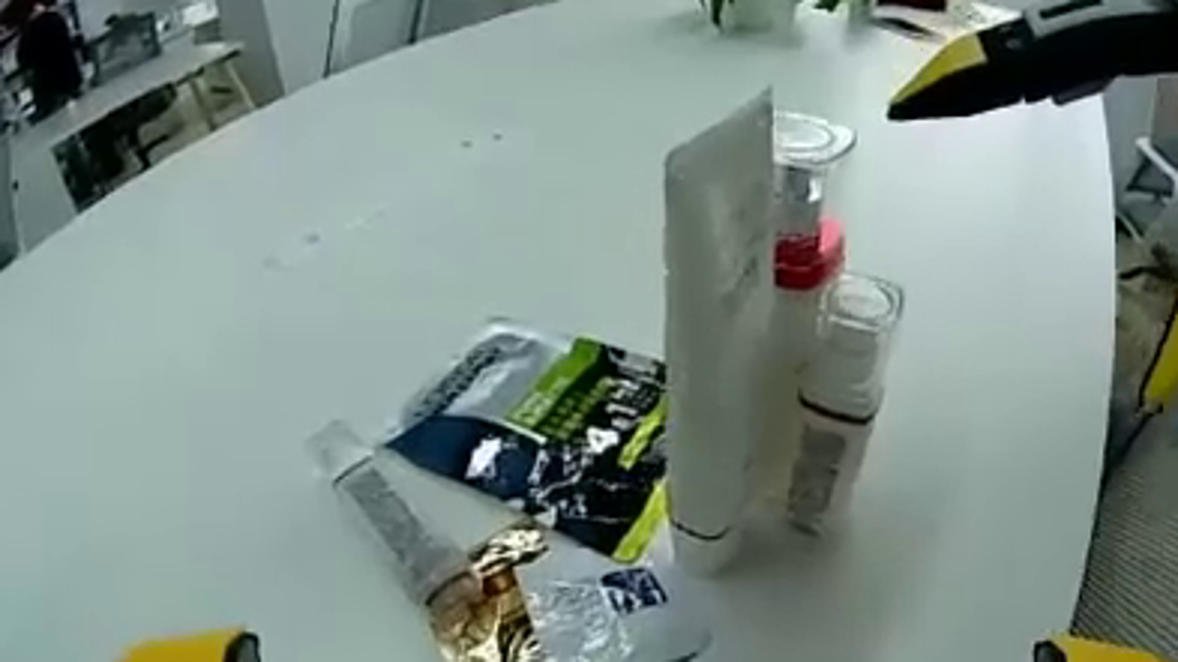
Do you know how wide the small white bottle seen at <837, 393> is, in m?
Best guess: 0.027 m.
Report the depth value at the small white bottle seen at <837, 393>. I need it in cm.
Its depth is about 20.7 cm.
